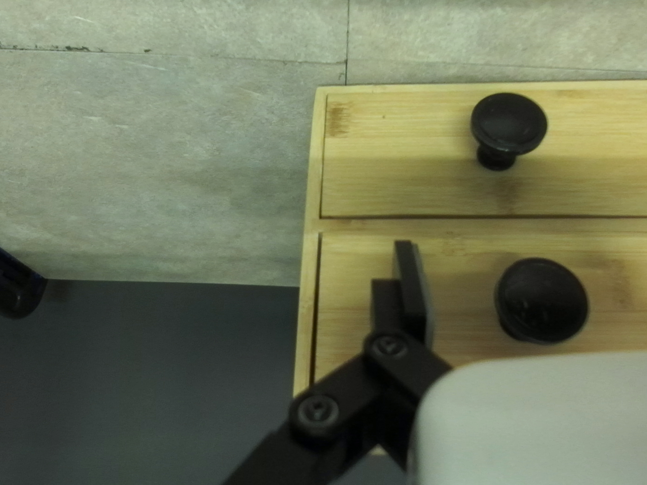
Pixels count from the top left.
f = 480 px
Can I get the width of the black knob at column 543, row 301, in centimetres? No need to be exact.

Roughly 3 cm.

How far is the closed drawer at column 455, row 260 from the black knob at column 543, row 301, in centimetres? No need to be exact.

The distance is about 4 cm.

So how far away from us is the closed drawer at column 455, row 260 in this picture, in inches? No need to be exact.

8 in from the camera.

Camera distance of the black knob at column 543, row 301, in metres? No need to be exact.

Close to 0.17 m.

